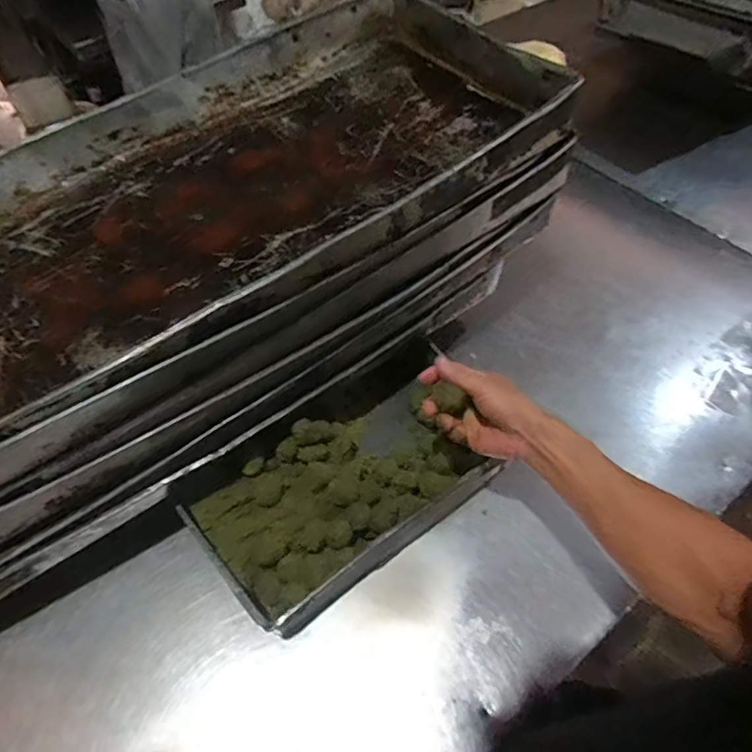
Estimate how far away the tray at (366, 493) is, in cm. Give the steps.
Endpoints: (175, 509), (439, 349)
True span ≈ 37.4 cm
Span in the image = √((439 - 175)² + (509 - 349)²) = 309 px
Focal length ≈ 530 px
Depth = focal length · true span / span in the image = 530 · 37.4 / 309 = 64.1 cm
